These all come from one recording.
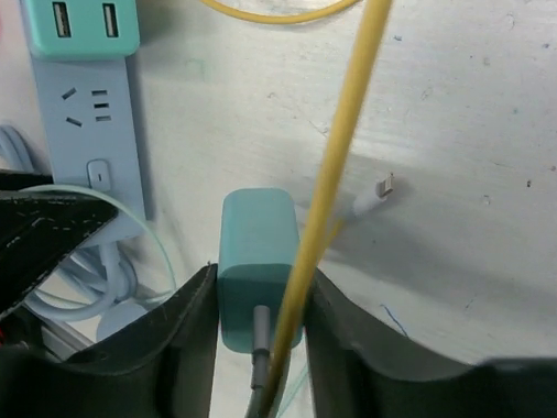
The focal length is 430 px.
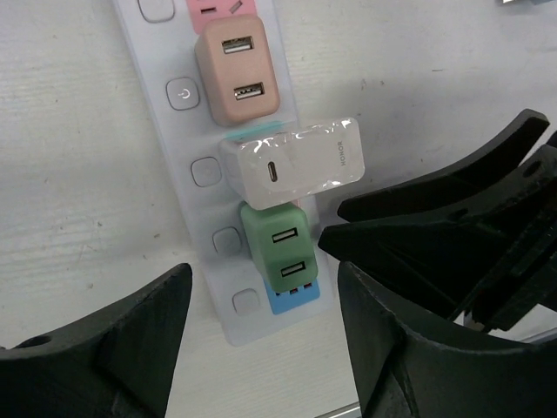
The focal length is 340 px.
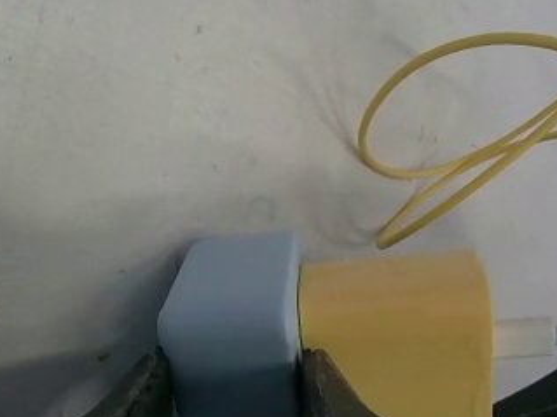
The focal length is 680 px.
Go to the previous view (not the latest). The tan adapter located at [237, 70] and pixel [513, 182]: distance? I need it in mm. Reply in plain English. Roughly 124mm in a straight line.
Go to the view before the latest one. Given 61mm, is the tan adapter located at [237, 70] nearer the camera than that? no
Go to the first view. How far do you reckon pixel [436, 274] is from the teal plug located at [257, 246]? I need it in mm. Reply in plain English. Close to 79mm.
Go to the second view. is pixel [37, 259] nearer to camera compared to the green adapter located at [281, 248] no
